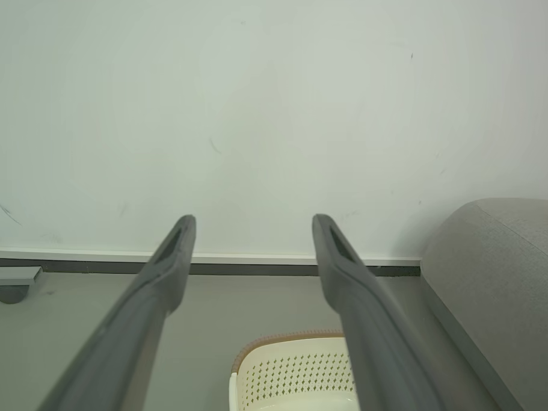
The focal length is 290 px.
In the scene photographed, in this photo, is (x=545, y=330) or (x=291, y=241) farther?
(x=291, y=241)

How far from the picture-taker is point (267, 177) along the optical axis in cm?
67.2

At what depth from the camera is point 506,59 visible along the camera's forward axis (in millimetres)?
652

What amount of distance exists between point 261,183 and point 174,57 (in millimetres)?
306

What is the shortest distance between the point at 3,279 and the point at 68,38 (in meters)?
0.488

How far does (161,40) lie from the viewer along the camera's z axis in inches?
20.16

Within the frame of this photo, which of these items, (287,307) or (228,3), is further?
(287,307)

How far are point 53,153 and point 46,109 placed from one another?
0.279 feet

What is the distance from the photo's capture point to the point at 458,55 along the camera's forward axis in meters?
0.630

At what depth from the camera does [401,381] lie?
0.203ft

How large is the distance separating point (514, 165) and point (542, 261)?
0.376 m

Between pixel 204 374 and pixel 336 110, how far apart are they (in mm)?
591

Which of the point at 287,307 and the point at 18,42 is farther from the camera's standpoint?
the point at 287,307

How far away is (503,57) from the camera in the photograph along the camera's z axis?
65.0cm

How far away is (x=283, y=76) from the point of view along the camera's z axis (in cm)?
58.2

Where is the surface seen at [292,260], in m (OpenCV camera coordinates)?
(0.049, 0.146, 0.787)

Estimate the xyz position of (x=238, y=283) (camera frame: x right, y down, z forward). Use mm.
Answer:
(-94, 207, 767)

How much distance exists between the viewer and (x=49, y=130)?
531 millimetres

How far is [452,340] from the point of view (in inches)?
26.24

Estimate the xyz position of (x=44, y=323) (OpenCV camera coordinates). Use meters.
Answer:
(-0.476, 0.245, 0.555)

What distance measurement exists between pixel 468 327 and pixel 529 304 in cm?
13.2
